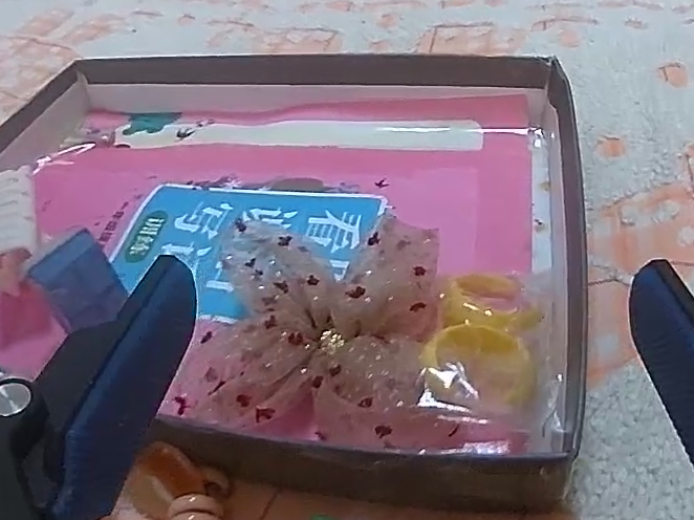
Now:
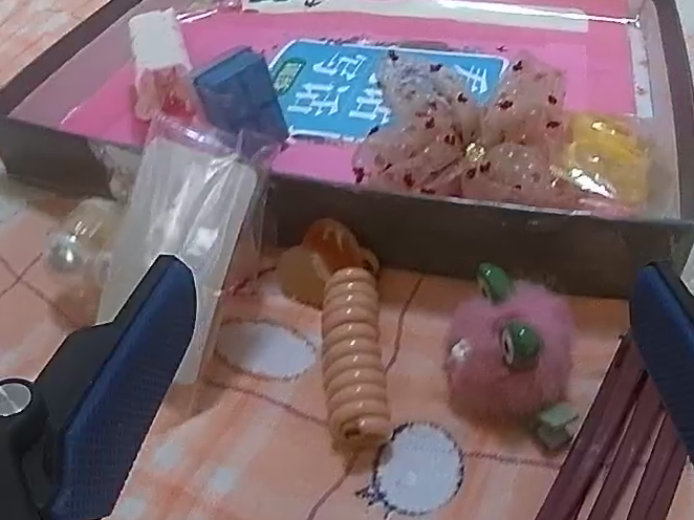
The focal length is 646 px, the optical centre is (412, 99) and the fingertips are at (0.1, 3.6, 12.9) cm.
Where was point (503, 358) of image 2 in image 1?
out of view
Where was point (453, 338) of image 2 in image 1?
out of view
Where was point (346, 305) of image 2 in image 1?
out of view
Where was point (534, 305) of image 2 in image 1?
out of view
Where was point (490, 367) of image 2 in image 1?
out of view
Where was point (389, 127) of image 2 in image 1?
[226, 325]
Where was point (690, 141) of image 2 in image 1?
[581, 315]
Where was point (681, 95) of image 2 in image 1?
[575, 249]
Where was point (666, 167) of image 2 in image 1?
[557, 341]
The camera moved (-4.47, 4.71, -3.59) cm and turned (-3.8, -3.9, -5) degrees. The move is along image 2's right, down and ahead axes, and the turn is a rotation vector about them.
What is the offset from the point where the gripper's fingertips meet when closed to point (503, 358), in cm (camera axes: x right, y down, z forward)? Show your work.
Match in image 1: out of view, so can't triangulate
Depth ≈ 16.1 cm
Right of the camera ≈ 2.4 cm
Down from the camera ≈ 6.9 cm
Offset = (right, down, depth) - fingertips = (2.4, 6.9, 16.1) - (0.1, 3.6, 12.9) = (2.3, 3.3, 3.2) cm
Between the fingers? no
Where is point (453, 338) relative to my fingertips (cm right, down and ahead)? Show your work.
Match in image 1: out of view, so can't triangulate
Depth ≈ 17.6 cm
Right of the camera ≈ 1.2 cm
Down from the camera ≈ 6.8 cm
Offset = (right, down, depth) - fingertips = (1.2, 6.8, 17.6) - (0.1, 3.6, 12.9) = (1.1, 3.2, 4.7) cm
Between the fingers? no
